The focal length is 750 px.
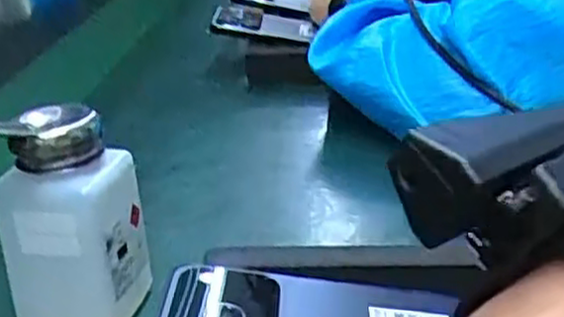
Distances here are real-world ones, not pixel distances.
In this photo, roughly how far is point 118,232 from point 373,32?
0.30 meters

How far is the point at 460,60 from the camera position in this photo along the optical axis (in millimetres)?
516

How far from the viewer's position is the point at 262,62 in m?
0.74

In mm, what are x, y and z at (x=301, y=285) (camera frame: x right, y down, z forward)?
(9, 57, 339)

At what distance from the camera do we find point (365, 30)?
597 millimetres

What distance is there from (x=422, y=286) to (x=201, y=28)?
515 mm

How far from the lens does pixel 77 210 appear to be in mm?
333

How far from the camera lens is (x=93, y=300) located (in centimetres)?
35.1

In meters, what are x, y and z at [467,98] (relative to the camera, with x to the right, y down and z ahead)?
(0.128, -0.041, 0.517)

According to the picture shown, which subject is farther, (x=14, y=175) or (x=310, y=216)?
(x=310, y=216)

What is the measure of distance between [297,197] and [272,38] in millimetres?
259

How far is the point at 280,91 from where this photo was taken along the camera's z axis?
723 millimetres

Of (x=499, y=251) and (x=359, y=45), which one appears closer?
(x=499, y=251)

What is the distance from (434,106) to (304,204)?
0.12 meters

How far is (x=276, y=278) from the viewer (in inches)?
13.28

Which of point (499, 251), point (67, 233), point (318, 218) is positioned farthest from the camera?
point (318, 218)

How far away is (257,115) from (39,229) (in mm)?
330

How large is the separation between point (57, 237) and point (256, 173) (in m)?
0.24

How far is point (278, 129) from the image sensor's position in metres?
0.62

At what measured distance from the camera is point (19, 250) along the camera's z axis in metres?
0.35

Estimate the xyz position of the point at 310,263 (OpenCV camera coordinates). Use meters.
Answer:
(0.014, 0.050, 0.360)

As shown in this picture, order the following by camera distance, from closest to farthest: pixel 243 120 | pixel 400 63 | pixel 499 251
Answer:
pixel 499 251 < pixel 400 63 < pixel 243 120

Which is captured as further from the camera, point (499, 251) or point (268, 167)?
point (268, 167)
